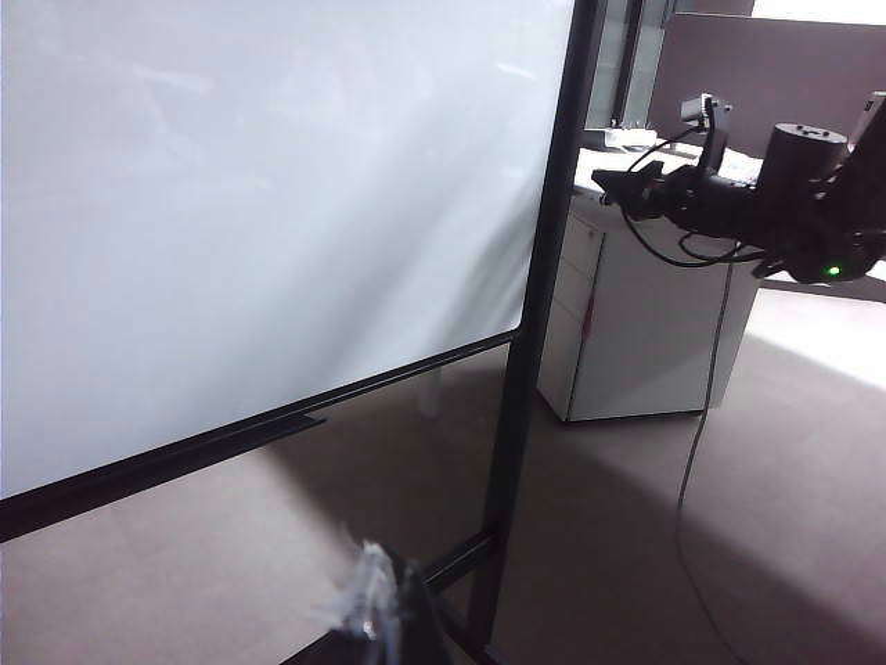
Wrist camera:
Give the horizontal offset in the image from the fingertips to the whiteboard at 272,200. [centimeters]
left 13.3 cm
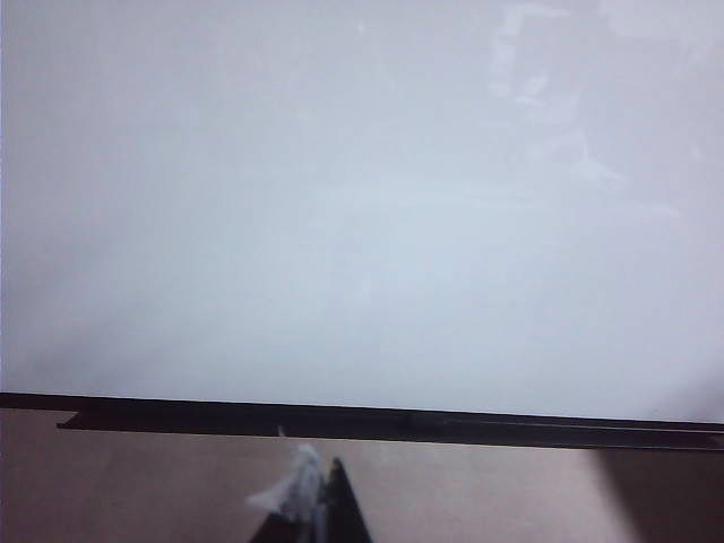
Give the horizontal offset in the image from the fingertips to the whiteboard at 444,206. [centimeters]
right 6.2 cm
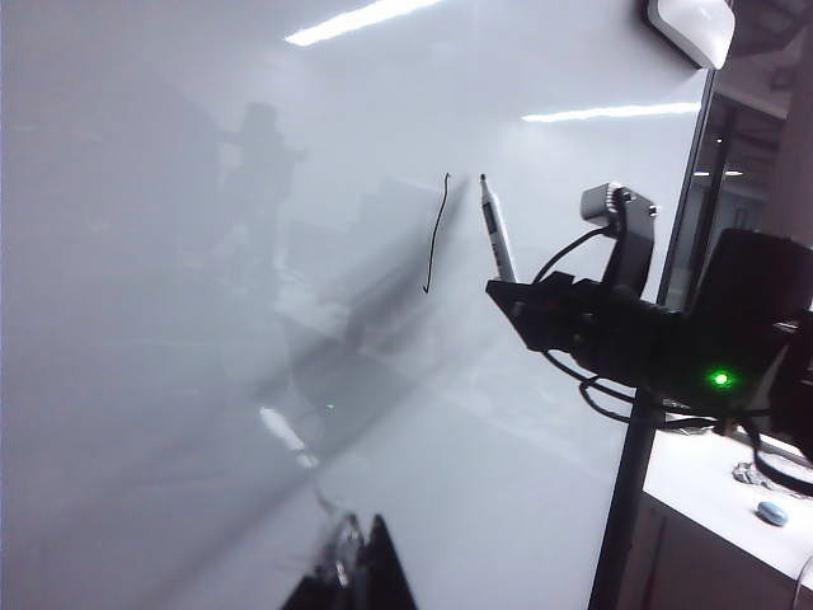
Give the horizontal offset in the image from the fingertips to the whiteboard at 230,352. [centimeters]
left 12.5 cm
